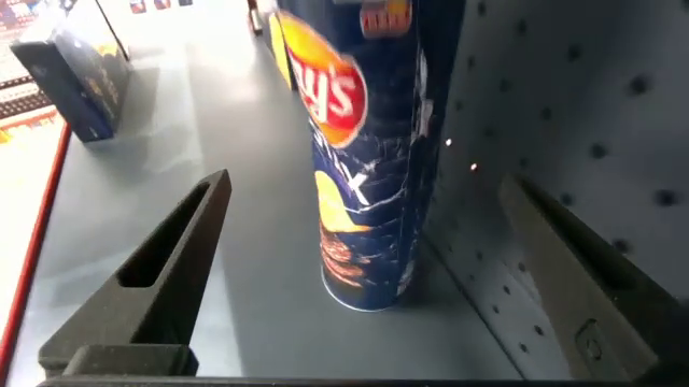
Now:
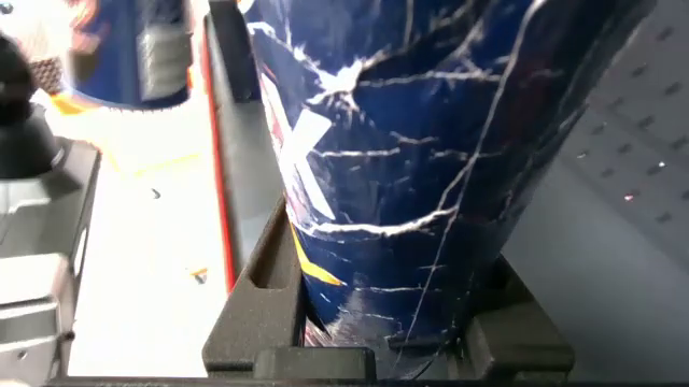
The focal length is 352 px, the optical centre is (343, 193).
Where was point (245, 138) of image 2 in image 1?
[85, 179]
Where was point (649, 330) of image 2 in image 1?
[420, 367]
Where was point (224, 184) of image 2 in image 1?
[42, 233]
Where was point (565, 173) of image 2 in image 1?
hidden
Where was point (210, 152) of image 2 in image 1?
[40, 197]
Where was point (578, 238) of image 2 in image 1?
hidden
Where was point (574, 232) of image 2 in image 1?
hidden
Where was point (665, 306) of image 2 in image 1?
[446, 339]
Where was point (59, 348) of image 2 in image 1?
out of view
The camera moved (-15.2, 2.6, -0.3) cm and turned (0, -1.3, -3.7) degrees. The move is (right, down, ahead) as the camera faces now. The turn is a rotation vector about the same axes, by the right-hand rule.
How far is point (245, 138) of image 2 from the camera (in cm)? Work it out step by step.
Same point in image 1: (85, 179)
Lens distortion: small
With the camera's turn undone = (85, 179) rotated by (0, 1.3, 3.7) degrees = (98, 163)
Parallax in x = 98 - 245 = -147 px
Pixels from centre = 98 - 343 = -245 px
Depth = (focal length * move right - pixels from centre * move ahead) / parallax = (352 * (-15.2) - (-245) * (-0.3)) / (-147) = (-5350.4 - 73.5) / (-147) = -5423.9 / (-147) = 36.9 cm
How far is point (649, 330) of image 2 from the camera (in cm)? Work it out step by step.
Same point in image 1: (420, 367)
Lens distortion: small
With the camera's turn undone = (420, 367) rotated by (0, 1.3, 3.7) degrees = (417, 373)
Parallax in x = 417 - 649 = -232 px
Pixels from centre = 417 - 343 = 74 px
Depth = (focal length * move right - pixels from centre * move ahead) / parallax = (352 * (-15.2) - 74 * (-0.3)) / (-232) = (-5350.4 - (-22.2)) / (-232) = -5328.2 / (-232) = 23.0 cm
